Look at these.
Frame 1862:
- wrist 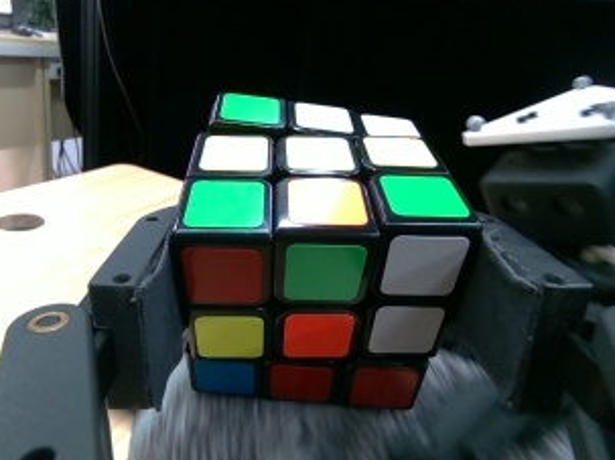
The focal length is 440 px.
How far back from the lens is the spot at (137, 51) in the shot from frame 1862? 55.7 in
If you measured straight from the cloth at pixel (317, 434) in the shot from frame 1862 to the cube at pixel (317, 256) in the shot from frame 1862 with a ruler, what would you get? 2.5 in
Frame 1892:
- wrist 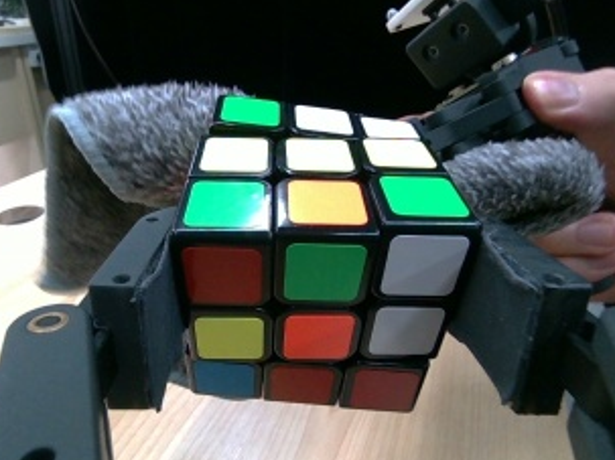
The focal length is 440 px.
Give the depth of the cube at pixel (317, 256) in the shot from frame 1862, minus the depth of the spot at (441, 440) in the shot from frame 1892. -6.5 in
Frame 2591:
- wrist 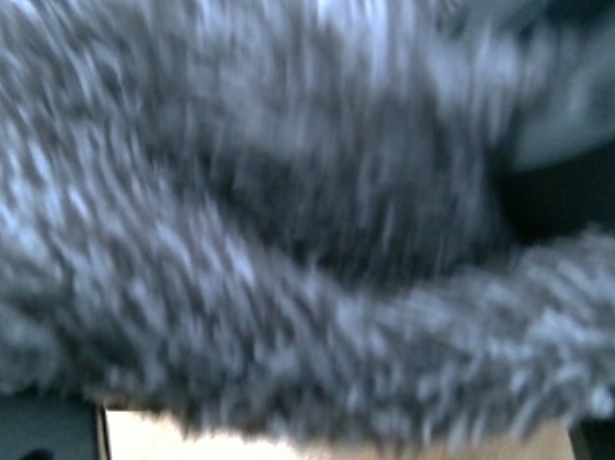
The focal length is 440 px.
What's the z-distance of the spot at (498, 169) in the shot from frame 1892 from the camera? 5.6 in
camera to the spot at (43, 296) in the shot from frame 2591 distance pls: 2.5 in
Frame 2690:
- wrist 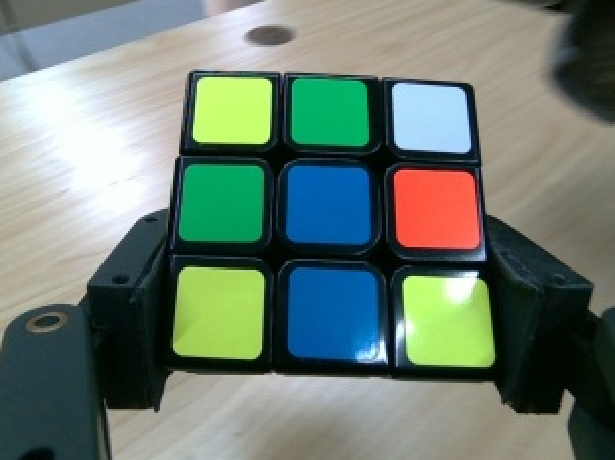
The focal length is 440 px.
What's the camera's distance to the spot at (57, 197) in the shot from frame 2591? 2.5 in
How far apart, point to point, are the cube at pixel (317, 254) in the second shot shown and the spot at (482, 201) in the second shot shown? 3.2 in
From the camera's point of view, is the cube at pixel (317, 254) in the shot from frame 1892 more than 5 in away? no
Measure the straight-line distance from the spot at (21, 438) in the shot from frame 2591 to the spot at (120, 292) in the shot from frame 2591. 1.0 in
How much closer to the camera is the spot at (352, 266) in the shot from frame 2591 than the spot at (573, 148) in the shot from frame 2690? 8.9 in
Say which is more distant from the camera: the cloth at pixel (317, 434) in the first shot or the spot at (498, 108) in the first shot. the spot at (498, 108) in the first shot
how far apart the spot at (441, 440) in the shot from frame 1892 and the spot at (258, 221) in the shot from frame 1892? 8.8 in
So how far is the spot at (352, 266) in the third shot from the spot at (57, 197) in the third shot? 1.9 in
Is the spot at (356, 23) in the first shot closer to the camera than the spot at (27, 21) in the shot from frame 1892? yes
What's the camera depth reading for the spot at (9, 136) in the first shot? 62.9 in
